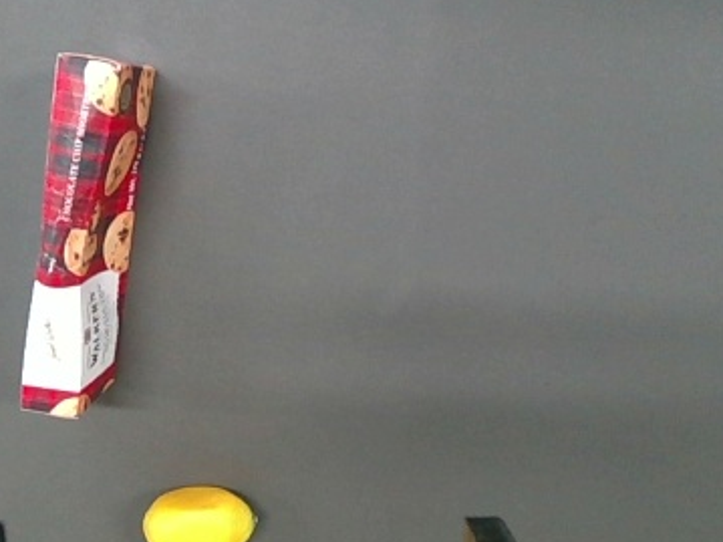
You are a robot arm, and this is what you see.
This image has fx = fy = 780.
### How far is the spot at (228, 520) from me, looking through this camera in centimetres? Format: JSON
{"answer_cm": 56.2}

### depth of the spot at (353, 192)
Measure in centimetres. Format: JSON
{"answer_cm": 56.2}

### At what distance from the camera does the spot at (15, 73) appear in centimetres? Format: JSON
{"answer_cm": 51.5}

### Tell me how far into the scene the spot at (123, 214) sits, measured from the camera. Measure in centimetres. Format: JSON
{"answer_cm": 51.9}

